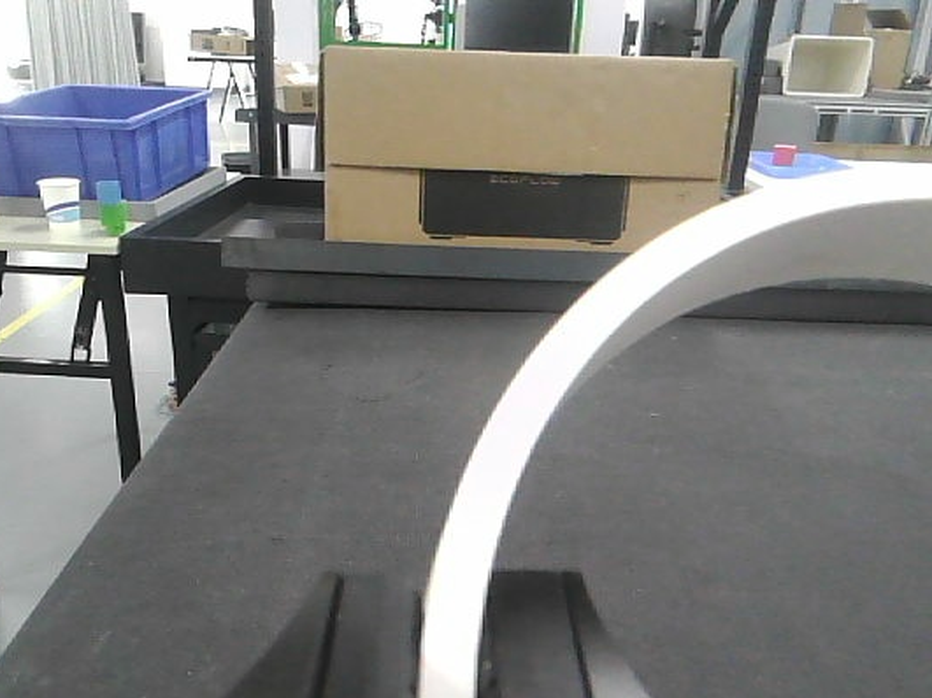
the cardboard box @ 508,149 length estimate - 1.5 ft
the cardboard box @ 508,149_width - 0.7 ft
